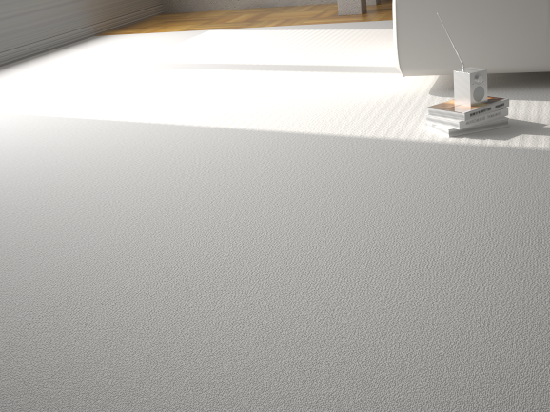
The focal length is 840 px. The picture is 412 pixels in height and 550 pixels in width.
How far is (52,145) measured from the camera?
3.68 meters

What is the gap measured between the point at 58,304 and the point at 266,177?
3.36ft

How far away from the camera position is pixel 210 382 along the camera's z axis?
1679mm

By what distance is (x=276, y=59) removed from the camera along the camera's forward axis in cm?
523

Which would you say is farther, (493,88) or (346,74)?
(346,74)

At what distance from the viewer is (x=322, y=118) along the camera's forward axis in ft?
12.0

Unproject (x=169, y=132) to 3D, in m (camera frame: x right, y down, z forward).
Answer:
(-0.46, -0.32, 3.69)

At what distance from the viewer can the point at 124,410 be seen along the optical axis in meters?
1.61

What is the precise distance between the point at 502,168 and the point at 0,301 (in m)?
1.61

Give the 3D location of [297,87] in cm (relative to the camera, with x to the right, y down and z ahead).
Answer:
(12, -62, 436)

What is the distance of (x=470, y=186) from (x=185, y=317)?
1099 mm

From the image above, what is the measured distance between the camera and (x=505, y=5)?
3649 millimetres

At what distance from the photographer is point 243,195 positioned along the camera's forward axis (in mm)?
2766

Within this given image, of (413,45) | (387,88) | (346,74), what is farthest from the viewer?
(346,74)

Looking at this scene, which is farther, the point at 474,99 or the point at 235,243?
the point at 474,99

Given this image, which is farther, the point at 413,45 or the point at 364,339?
the point at 413,45

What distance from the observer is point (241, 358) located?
1755mm

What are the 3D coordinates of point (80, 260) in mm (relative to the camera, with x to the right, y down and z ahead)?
(-544, 152, 2370)

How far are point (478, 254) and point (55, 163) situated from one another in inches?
75.0

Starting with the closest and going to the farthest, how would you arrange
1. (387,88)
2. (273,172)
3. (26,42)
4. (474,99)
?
(273,172), (474,99), (387,88), (26,42)

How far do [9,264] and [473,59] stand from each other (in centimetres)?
230

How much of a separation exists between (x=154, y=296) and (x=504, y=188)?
115cm

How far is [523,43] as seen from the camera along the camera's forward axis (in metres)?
3.68
